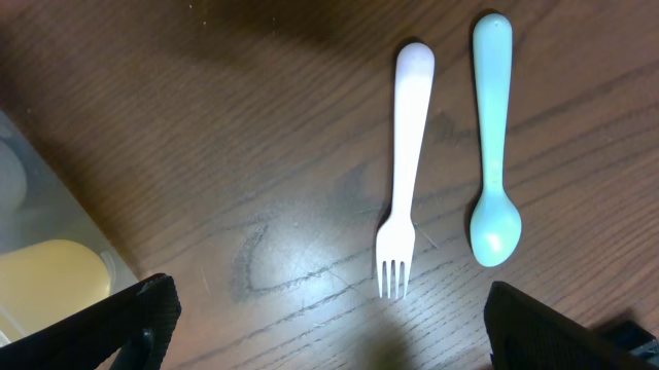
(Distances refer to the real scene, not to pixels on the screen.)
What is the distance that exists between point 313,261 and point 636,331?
23.3cm

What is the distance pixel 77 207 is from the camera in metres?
0.215

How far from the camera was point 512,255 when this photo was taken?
22.8cm

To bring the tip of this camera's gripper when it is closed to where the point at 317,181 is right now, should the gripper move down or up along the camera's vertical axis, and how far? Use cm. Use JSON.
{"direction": "up", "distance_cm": 3.6}

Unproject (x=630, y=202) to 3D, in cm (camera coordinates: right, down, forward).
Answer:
(20.2, 1.3, 21.9)

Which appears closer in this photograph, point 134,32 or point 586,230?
point 134,32

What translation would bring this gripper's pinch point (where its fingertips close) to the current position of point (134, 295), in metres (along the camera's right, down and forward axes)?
(-0.047, -0.007, -0.014)

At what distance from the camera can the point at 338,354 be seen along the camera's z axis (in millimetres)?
247

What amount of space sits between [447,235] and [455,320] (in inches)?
2.65

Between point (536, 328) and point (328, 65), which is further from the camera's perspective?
point (328, 65)

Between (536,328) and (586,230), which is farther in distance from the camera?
(586,230)

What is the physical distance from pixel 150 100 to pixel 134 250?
0.332 ft

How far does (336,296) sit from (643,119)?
226 mm

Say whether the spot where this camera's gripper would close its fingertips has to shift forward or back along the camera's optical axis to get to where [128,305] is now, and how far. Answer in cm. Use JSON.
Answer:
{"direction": "back", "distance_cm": 1.8}

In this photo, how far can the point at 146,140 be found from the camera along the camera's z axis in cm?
20.6

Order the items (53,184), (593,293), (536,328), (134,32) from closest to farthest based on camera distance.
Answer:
1. (536,328)
2. (134,32)
3. (53,184)
4. (593,293)

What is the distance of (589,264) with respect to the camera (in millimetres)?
231

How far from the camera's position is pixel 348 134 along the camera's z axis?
206mm

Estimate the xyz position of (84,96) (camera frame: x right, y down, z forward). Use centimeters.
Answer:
(-14.5, -5.3, 19.9)

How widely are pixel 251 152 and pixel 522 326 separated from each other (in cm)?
17.0

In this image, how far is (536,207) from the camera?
0.720 ft

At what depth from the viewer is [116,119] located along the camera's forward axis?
20.2cm

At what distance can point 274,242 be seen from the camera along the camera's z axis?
22.3 centimetres

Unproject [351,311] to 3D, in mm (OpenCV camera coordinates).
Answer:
(18, 92, 238)

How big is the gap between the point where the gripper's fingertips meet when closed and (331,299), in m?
0.148

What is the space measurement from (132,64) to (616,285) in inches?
13.88

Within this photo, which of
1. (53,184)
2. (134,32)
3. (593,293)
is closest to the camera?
(134,32)
